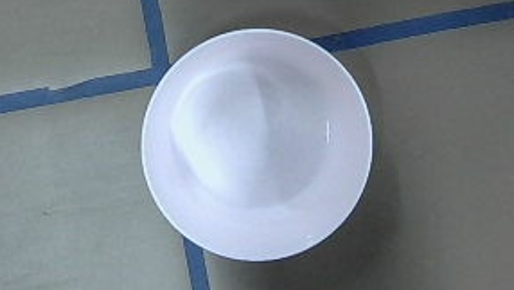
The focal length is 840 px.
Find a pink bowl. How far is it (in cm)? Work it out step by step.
Location: (256, 146)
Edge pixels: (257, 29), (257, 262)
Size in the image = 262 - 29 = 233 px
Real size ≈ 12.4 cm
Depth = focal length · real size / size in the image = 840 · 12.4 / 233 = 44.7 cm
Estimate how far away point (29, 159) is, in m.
0.470
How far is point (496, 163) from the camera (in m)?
0.487
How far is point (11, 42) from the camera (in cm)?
46.9
